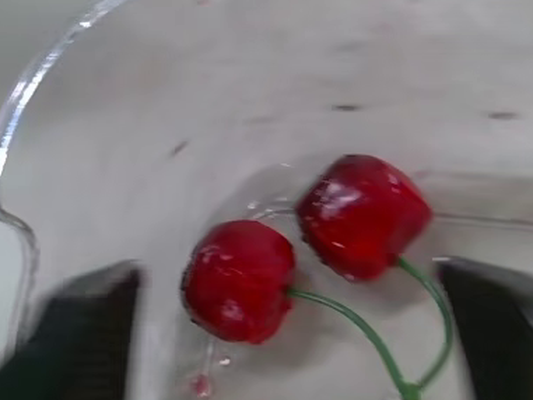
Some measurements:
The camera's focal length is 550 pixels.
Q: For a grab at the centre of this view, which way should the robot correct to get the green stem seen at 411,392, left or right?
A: Right.
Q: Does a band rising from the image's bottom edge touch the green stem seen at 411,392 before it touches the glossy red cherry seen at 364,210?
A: Yes.
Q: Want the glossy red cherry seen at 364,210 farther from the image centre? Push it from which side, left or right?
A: Left.
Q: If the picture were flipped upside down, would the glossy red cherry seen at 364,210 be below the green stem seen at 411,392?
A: Yes.
